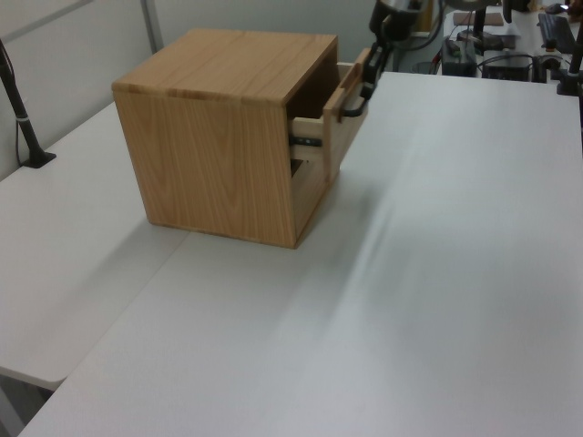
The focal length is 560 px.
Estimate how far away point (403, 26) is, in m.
0.923
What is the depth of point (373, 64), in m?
0.947
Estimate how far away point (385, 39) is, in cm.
93.7
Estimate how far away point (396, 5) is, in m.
0.893
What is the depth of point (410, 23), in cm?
92.5
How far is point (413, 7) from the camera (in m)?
0.895
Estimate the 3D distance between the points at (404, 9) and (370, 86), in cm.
16.1
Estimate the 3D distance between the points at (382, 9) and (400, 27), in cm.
4.2
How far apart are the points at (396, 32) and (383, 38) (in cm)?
2.3
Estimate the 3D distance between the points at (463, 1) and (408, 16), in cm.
14.3
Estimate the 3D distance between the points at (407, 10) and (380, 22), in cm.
5.0
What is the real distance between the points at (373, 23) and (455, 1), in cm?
17.4
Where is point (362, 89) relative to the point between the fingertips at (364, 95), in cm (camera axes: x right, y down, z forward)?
-0.8, -0.6, -1.9
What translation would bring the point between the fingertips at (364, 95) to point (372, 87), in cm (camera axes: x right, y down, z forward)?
1.1, -0.9, -2.1
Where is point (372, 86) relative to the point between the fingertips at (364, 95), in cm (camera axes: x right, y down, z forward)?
1.1, -1.0, -2.2
